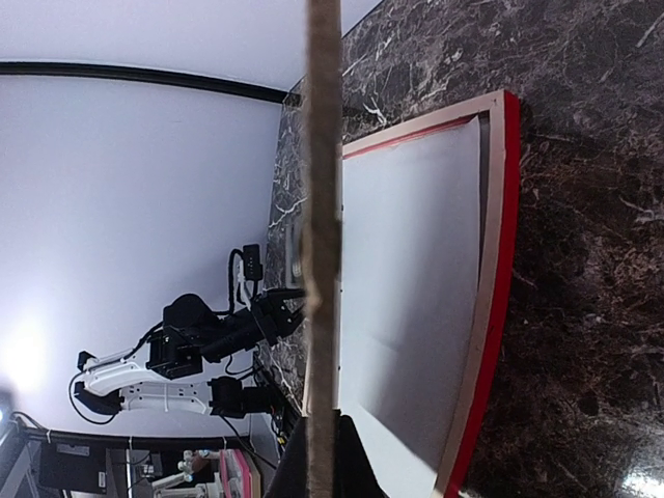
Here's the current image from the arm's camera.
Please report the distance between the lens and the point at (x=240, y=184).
about 36.2 in
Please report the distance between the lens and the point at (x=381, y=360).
about 15.7 in
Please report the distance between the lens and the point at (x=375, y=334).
about 16.4 in
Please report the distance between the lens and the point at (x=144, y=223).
about 32.7 in
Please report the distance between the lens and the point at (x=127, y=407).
about 22.8 in
